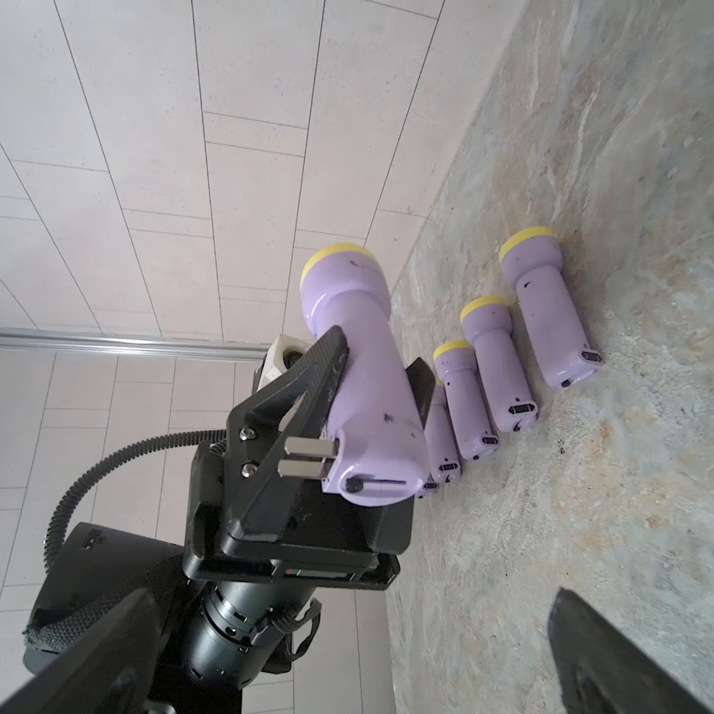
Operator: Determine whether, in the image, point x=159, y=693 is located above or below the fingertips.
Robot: Point x=159, y=693 appears below the fingertips in the image.
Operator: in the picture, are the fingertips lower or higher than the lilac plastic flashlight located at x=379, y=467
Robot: In the picture, the fingertips appear lower than the lilac plastic flashlight located at x=379, y=467.
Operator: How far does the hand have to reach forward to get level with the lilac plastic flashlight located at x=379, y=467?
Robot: It's 2.2 in.
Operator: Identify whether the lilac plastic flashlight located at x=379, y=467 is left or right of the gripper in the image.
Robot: I'd say right.
